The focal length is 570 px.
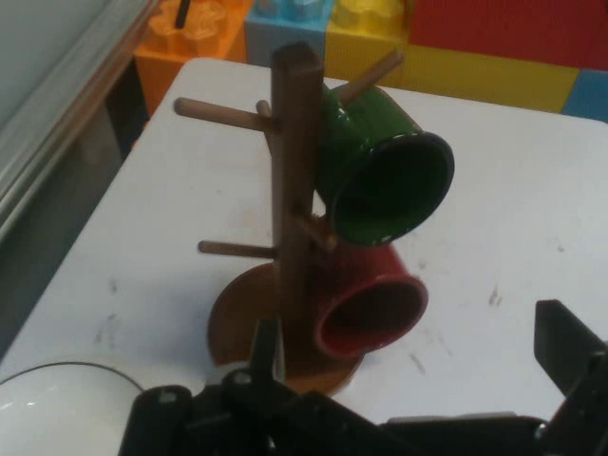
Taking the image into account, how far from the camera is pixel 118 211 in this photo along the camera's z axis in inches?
25.11

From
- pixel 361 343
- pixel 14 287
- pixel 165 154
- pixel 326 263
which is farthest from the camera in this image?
pixel 14 287

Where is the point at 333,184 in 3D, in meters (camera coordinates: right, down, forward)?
(0.018, -0.026, 0.353)

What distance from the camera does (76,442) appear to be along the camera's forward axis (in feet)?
1.56

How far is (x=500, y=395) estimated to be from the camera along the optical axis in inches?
20.26

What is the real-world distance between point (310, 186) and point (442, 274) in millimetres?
269

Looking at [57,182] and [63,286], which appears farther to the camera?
[57,182]

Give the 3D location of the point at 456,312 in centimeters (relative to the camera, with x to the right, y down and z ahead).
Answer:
(14.9, 8.4, 56.8)

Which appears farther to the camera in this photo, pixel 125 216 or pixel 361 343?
pixel 125 216

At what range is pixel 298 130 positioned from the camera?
1.109 ft

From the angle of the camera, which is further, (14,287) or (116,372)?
(14,287)

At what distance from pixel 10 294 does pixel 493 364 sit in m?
0.70

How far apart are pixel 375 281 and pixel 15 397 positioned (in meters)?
0.31

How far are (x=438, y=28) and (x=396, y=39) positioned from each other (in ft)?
0.25

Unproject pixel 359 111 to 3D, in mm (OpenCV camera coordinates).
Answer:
(34, -71, 355)

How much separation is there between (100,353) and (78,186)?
57.2cm

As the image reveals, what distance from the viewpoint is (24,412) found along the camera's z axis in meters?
0.47

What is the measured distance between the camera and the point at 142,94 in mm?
1088

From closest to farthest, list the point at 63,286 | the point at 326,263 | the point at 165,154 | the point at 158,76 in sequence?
the point at 326,263
the point at 63,286
the point at 165,154
the point at 158,76

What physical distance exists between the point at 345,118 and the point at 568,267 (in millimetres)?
375

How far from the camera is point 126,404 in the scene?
0.49 meters

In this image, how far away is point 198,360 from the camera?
1.732 feet

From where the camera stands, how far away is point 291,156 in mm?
351
